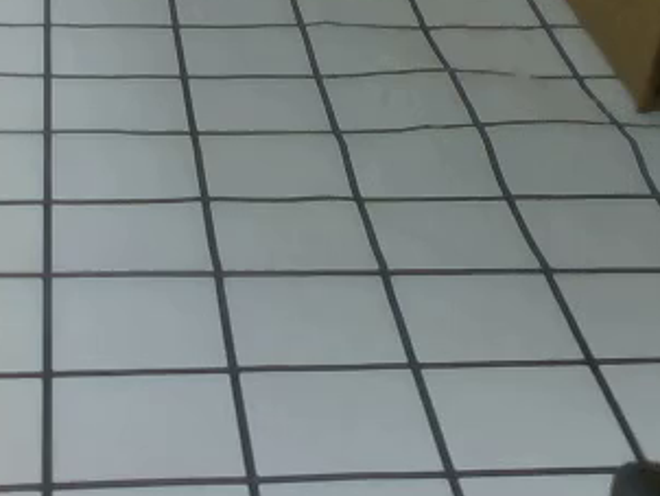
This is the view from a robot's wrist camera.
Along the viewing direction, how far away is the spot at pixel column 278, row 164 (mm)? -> Approximately 409 mm.
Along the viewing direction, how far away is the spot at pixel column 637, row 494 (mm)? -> Approximately 112 mm.
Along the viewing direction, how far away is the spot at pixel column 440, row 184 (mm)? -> Approximately 404 mm.
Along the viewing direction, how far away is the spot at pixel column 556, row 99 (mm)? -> Approximately 451 mm.
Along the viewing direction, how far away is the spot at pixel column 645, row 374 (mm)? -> Approximately 340 mm.
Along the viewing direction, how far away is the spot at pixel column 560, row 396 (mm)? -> Approximately 331 mm.
